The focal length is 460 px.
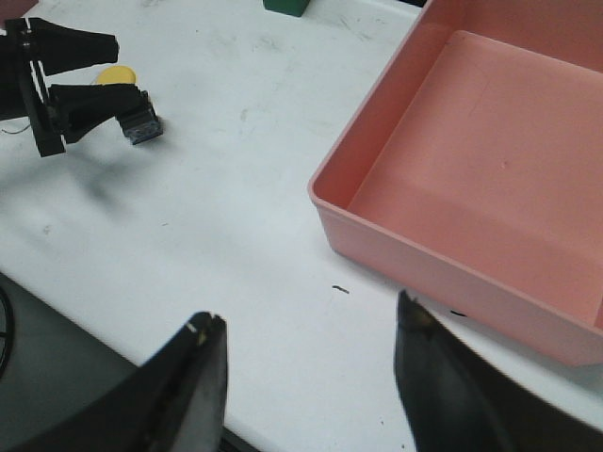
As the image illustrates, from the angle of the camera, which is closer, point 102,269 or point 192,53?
point 102,269

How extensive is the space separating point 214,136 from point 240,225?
0.111 m

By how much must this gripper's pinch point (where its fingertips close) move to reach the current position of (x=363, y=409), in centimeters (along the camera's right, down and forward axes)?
(4.6, 11.5, 23.6)

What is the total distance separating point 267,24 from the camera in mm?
555

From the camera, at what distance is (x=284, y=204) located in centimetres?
44.0

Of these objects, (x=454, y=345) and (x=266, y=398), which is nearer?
(x=454, y=345)

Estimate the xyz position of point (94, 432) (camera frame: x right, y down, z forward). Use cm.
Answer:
(-2.9, 3.1, 6.6)

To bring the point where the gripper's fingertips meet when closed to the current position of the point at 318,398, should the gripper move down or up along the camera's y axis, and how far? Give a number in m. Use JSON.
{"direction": "down", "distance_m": 0.109}

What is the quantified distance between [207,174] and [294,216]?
101 millimetres

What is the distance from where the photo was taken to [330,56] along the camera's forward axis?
52.2 centimetres

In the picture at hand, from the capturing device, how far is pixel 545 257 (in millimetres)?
391

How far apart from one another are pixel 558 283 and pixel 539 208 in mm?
69

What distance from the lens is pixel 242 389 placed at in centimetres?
36.7

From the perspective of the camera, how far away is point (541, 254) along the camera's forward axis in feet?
1.287

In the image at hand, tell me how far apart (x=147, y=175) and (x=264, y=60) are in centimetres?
18.6

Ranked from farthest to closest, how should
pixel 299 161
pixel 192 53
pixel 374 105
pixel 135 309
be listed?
pixel 192 53 > pixel 299 161 > pixel 135 309 > pixel 374 105

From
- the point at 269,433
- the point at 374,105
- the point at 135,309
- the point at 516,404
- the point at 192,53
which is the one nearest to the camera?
the point at 516,404

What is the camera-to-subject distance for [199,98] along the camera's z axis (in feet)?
1.676

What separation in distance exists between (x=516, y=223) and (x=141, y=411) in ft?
1.307

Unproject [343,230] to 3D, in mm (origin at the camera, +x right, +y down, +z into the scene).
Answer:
(34, 11, 348)

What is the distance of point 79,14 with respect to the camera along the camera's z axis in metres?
0.591

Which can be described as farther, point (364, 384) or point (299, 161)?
point (299, 161)

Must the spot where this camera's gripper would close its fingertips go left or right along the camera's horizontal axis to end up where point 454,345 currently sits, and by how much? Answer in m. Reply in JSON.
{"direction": "right", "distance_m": 0.027}

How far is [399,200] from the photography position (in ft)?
1.398

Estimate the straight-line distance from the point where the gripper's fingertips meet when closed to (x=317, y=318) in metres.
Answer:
0.276

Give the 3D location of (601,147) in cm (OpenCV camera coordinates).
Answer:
(28.2, -6.3, 43.5)

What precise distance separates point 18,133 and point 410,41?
0.419m
